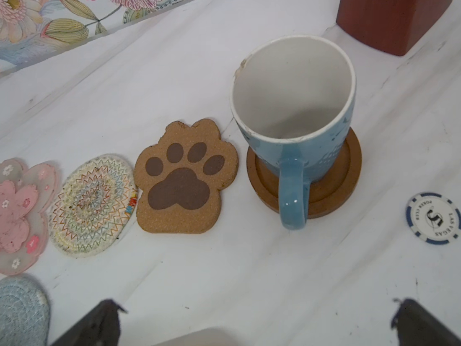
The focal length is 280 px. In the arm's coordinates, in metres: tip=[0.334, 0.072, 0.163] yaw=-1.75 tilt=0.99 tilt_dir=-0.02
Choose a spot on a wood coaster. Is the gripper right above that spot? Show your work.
Wood coaster: pixel (341, 174)
Where the gripper would land: (295, 317)
Offset right in the image ≈ 0.052 m
Offset up in the image ≈ 0.106 m
Image right, in the arm's axes = (cos(yaw), sin(yaw)) = (cos(-1.75), sin(-1.75)) = (-0.178, -0.984)
Image up, in the arm's axes = (-sin(yaw), cos(yaw)) = (0.984, -0.178)
Move = offset right * image right + offset up * image up = 0.052 * (-0.178, -0.984) + 0.106 * (0.984, -0.178) = (0.095, -0.070) m
Goal = tip + move = (0.334, 0.072) + (0.095, -0.070) = (0.429, 0.002) m
Length of the move = sqrt(0.095^2 + (-0.070)^2) = 0.118 m
Lined up (within 0.02 m)? 0.118 >= 0.02, so no
